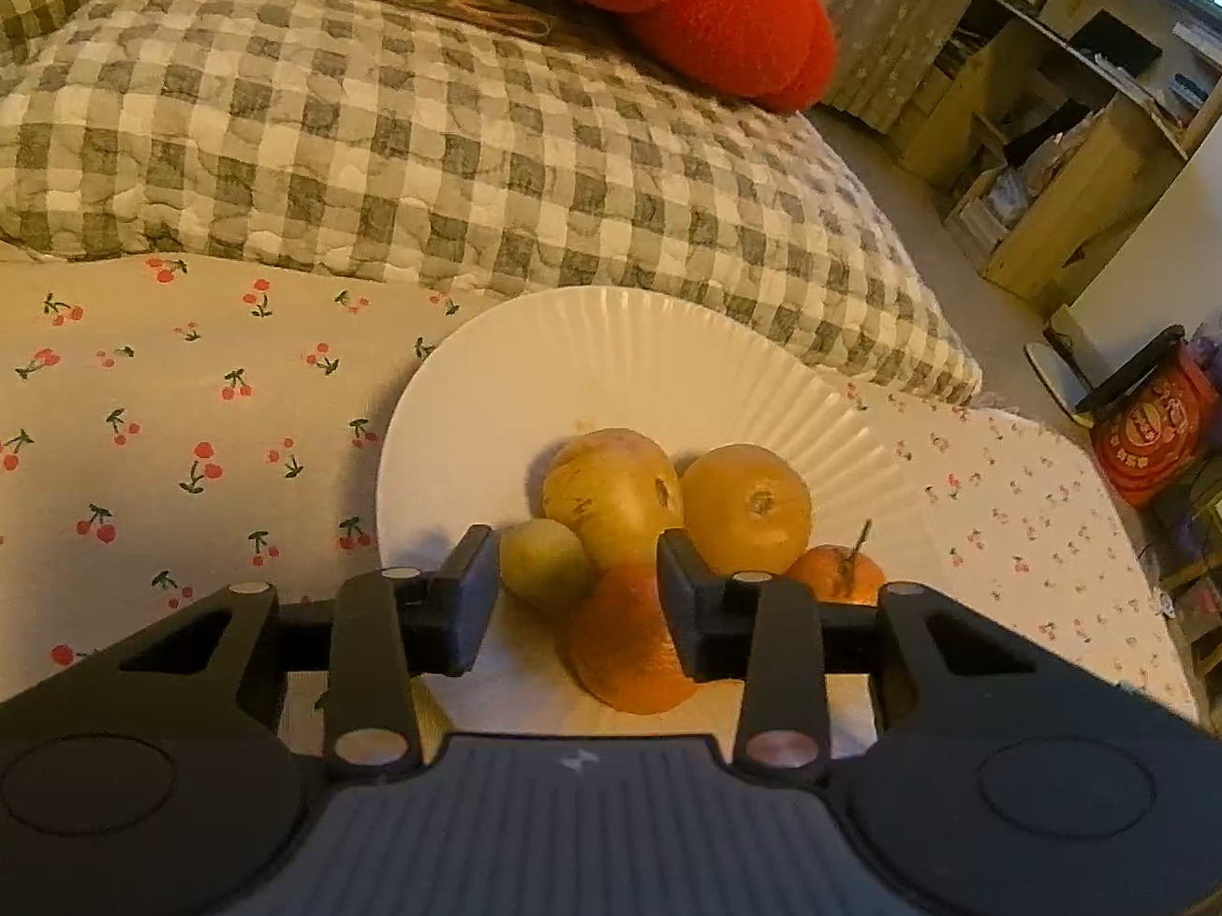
To bring the yellow-green fruit seen at 544,565 to the cherry-print cloth seen at 81,447, should the robot move it toward the left or the right side of the image?
Left
For a robot that picked up the white plate seen at 550,366, which way would it carry it to reach the cherry-print cloth seen at 81,447, left or right in the frame?
Left
For grasp planning: is the width of the yellow-green fruit seen at 544,565 more than 6 cm? Write 1 for yes and 0 for no.
0
From what you can see on screen, is the white plate seen at 550,366 up or down from the yellow-green fruit seen at 544,565?
Up
